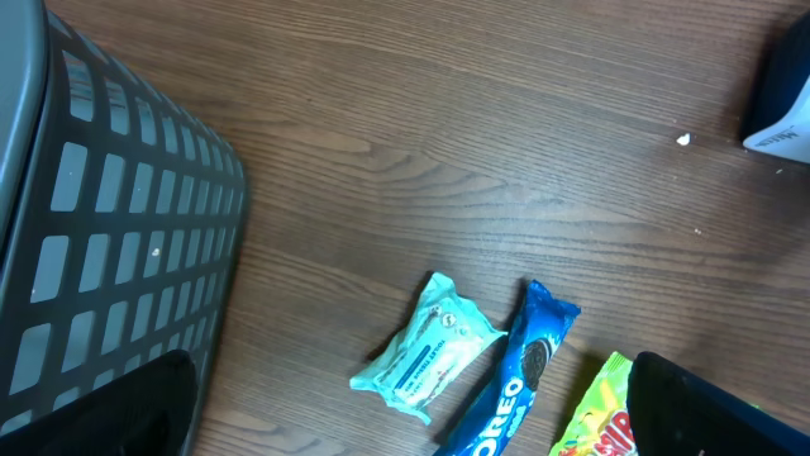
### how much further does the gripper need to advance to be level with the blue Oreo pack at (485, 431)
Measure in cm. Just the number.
16.2

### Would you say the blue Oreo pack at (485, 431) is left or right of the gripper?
right

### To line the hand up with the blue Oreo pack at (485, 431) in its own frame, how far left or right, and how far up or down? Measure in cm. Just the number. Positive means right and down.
[6.6, 22.9]

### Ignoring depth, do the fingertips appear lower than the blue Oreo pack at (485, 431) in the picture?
no

